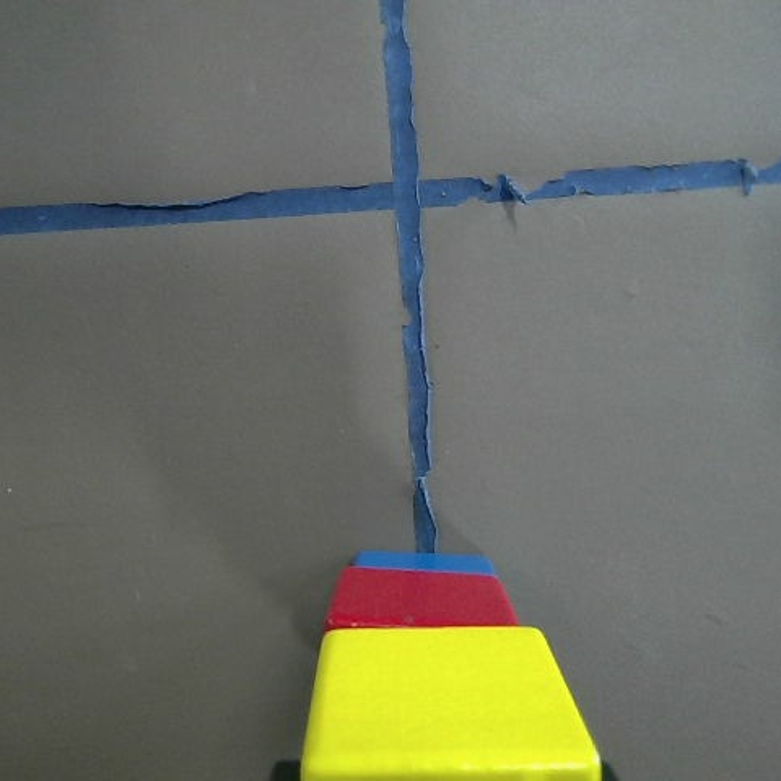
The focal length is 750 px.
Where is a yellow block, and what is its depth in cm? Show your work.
Pixel: (471, 703)
Edges: (311, 703), (575, 703)
Size in the image = 575 - 311 = 264 px
Physical size ≈ 5.4 cm
Distance = focal length · physical size / size in the image = 750 · 5.4 / 264 = 15.3 cm
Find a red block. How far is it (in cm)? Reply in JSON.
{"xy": [373, 597], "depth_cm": 22.4}
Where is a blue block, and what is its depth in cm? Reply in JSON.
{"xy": [394, 562], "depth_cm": 27.1}
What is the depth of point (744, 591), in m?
0.28
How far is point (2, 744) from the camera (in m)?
0.29
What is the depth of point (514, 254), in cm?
27.9
